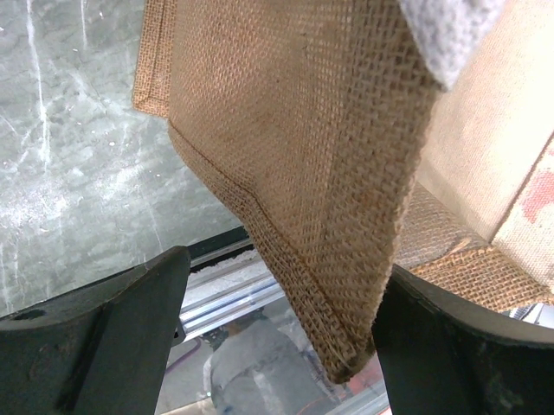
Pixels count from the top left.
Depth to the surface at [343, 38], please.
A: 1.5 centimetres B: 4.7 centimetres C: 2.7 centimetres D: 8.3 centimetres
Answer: D
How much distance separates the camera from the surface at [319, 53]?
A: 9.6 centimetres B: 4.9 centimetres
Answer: A
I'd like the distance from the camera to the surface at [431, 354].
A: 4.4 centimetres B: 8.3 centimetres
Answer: B
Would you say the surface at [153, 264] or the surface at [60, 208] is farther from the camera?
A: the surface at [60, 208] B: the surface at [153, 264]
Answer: A
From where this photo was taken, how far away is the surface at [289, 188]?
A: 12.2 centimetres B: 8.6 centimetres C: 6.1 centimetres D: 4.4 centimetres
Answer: A
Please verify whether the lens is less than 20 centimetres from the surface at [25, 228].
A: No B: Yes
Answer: A
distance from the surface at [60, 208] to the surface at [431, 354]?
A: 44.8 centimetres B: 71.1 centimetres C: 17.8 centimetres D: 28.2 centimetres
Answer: D
